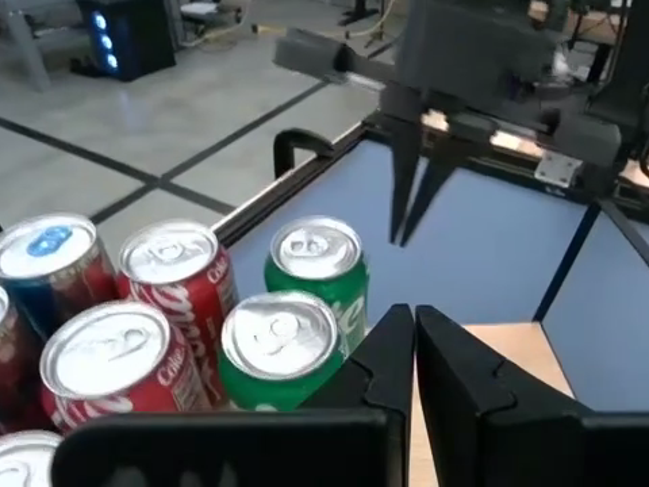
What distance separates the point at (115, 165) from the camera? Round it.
approx. 2.14 meters
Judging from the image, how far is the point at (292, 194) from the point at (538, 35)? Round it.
approx. 0.46 meters
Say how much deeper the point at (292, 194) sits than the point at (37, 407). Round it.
approx. 0.38 meters
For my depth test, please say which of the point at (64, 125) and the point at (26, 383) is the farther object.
the point at (64, 125)
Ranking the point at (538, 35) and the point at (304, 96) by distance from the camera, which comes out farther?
the point at (304, 96)
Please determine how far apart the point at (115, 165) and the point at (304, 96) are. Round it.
approx. 1.25 meters
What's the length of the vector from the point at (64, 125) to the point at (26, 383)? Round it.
approx. 2.67 meters
